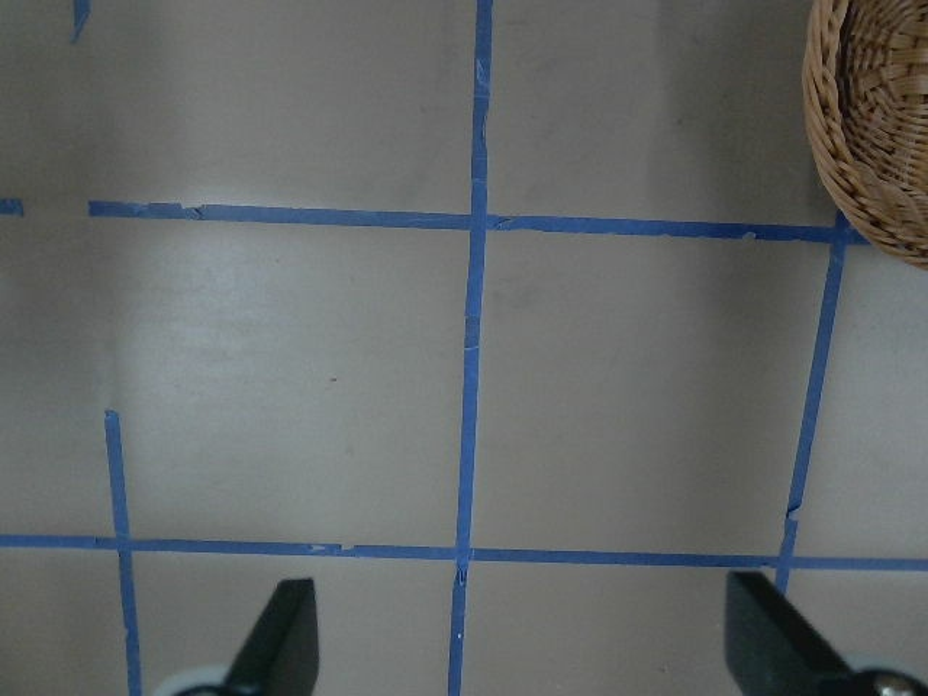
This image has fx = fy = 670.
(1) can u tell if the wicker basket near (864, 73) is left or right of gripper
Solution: right
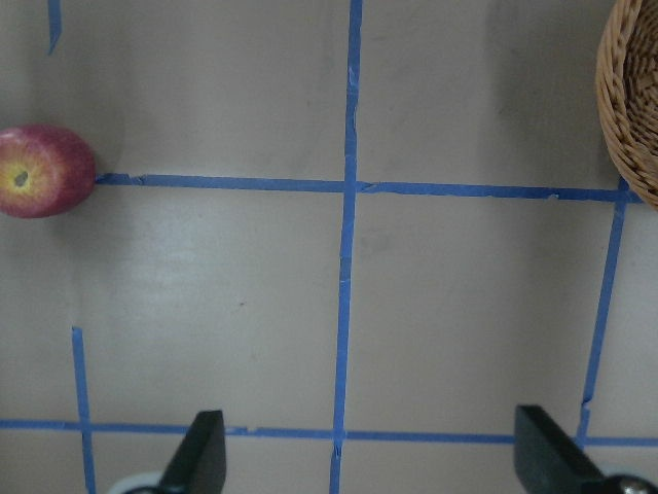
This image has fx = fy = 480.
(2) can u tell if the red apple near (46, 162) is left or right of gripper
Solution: left
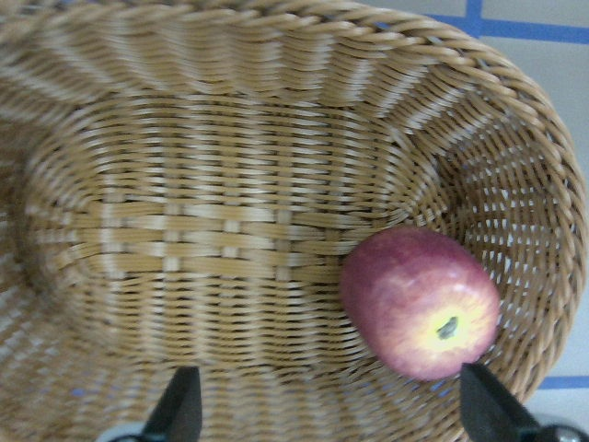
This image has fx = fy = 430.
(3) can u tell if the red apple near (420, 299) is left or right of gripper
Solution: right
